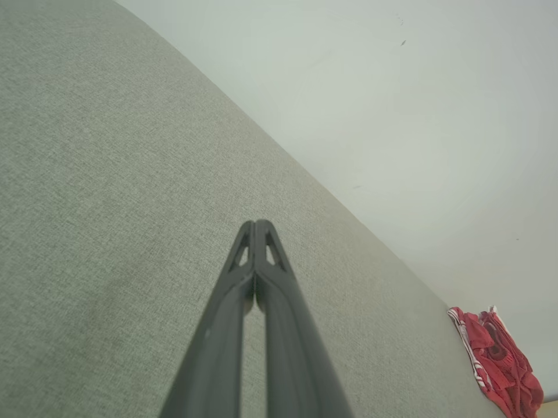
depth reading for pixel <12, 310> ... 120 mm
deeper object, pixel <106, 175> vs the garment at <497, 362> ... the garment at <497, 362>
distance camera to pixel <518, 166> ... 657 mm
distance from camera to pixel <100, 261> ... 165 mm
